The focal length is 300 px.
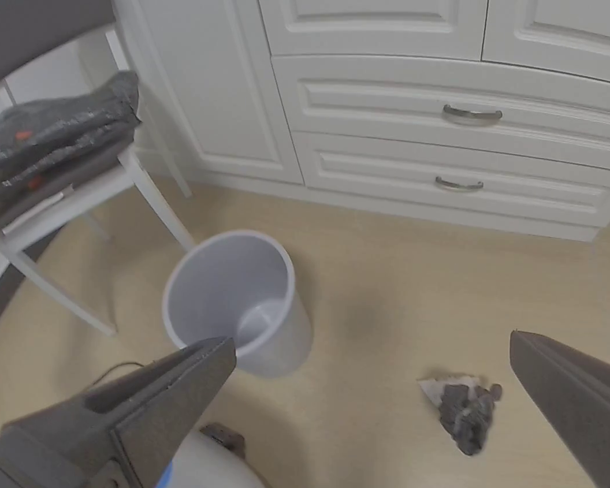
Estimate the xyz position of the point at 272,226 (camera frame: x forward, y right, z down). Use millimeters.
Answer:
(867, -92, -48)

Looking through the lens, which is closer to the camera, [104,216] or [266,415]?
[266,415]

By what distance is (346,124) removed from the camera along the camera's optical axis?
0.594 metres

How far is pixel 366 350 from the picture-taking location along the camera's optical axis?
608mm

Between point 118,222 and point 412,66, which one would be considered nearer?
point 412,66

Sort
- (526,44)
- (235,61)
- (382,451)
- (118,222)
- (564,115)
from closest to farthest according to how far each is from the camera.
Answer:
1. (526,44)
2. (564,115)
3. (382,451)
4. (235,61)
5. (118,222)

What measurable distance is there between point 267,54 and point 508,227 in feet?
2.315

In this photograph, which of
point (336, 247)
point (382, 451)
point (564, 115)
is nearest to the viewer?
point (564, 115)

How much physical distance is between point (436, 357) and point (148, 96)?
100.4 cm

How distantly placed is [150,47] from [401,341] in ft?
2.981

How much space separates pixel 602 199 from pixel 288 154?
771 mm

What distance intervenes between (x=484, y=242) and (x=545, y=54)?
0.480 metres

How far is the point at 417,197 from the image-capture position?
68.8 cm

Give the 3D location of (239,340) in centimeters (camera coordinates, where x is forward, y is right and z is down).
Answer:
(68.8, -15.3, 22.1)

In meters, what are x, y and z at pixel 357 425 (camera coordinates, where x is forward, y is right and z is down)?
(0.530, 0.086, 0.349)

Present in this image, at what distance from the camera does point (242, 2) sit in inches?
17.69

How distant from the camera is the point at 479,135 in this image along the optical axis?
47.7 cm

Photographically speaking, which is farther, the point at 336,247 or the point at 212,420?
the point at 336,247

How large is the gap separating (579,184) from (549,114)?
0.204m

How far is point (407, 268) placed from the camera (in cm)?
69.2

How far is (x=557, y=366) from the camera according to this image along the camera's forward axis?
0.195 feet

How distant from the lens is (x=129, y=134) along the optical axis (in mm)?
479

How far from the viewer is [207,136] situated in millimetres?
815
